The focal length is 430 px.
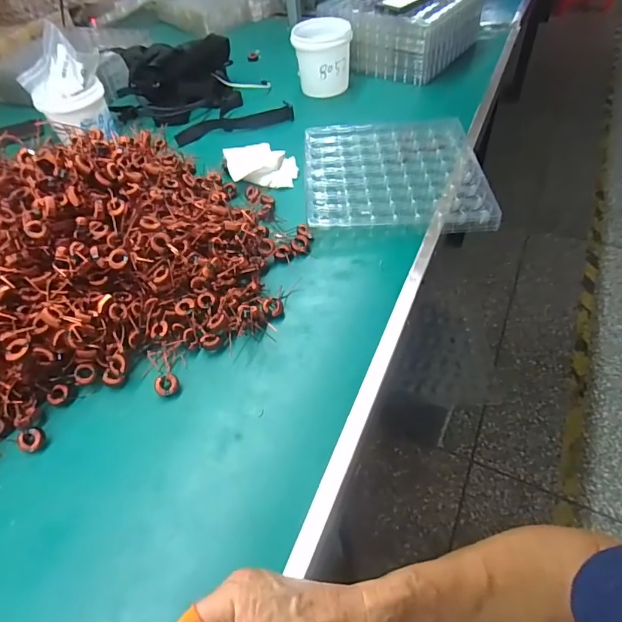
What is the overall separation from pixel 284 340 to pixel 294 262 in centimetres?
13.5

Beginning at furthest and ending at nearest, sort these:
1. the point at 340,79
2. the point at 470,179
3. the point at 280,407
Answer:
the point at 340,79 > the point at 470,179 > the point at 280,407

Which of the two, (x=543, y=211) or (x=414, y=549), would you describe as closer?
(x=414, y=549)

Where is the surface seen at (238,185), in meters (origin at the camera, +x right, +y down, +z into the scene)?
(-0.127, -0.218, 0.754)

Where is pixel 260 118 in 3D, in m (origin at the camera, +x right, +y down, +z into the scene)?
(-0.107, -0.405, 0.912)

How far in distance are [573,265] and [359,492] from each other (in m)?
1.06

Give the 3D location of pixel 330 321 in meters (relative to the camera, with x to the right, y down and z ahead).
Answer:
(0.025, 0.014, 0.565)

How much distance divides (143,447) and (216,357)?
13.2cm

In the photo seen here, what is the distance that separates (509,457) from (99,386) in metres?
1.03

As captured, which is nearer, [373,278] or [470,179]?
[373,278]

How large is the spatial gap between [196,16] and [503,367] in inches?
53.28

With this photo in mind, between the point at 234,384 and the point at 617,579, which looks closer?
the point at 617,579

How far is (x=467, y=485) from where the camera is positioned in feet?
3.59

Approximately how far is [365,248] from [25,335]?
0.45m

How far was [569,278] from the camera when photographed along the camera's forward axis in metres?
1.46

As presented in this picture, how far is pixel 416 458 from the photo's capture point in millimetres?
1126

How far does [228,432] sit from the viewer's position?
478mm

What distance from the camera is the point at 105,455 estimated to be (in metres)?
0.48

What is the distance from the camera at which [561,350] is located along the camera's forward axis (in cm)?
130.6

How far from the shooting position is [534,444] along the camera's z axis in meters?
1.15

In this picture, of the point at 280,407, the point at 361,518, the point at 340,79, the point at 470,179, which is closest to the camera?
the point at 280,407

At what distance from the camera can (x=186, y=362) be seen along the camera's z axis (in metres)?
0.54

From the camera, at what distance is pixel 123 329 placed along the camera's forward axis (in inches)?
21.13
